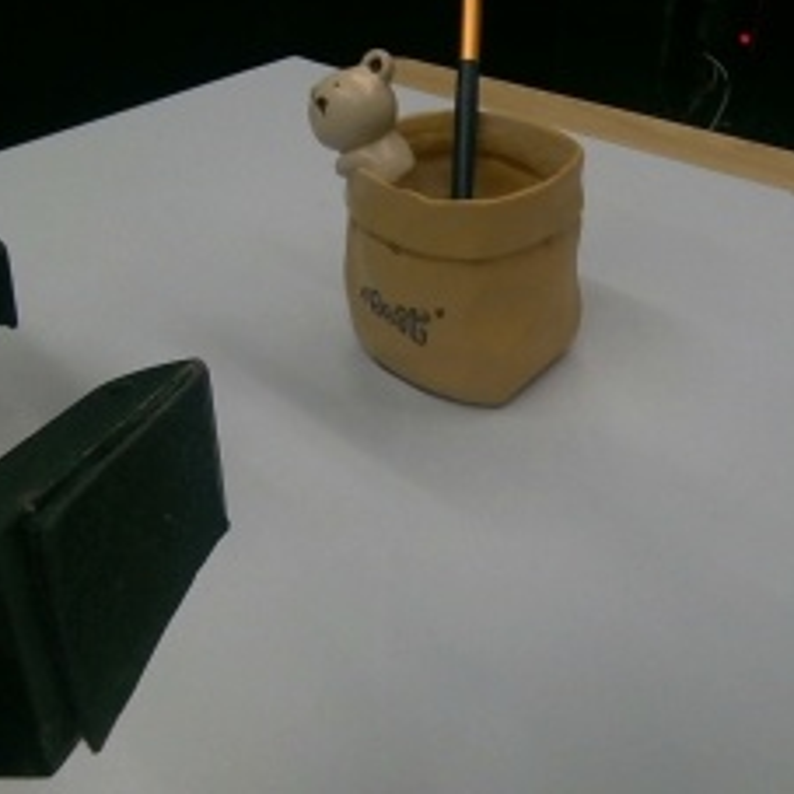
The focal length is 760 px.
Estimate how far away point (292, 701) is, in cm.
18.0
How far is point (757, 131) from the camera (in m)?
1.784
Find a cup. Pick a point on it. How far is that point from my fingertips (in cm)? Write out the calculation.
Where the fingertips would meet: pixel (565, 418), depth ≈ 11.2 cm
Cup: pixel (466, 288), depth ≈ 22.9 cm
Forward = object depth − fingertip depth = 22.9 − 11.2 = 11.7 cm
Right of the fingertips ≈ -2.0 cm
Down from the fingertips ≈ -3.2 cm
Total distance = √(forward² + right² + down²) = √(11.7² + (-2.0)² + (-3.2)²) = 12.3 cm
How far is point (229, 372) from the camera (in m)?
0.280
